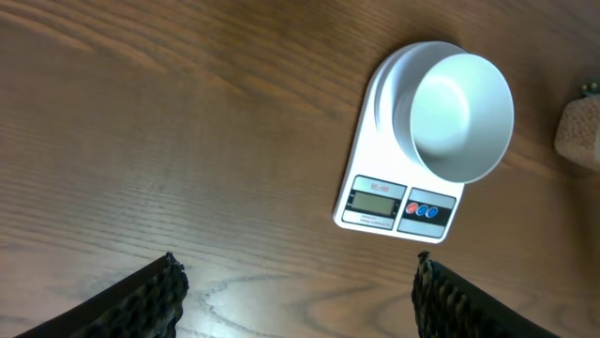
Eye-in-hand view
How far is the blue TARE button seen at x=432, y=211 from my fingertips? No need to be exact.

That's about 31 cm.

What's the left-right separation from the fingertips to the scale seen at x=397, y=201? No need to be exact.

About 11 cm to the right, I think.

how far is the scale seen at x=397, y=201 in front of gripper along the direction its pointing
No need to be exact.

I'd say 23 cm.

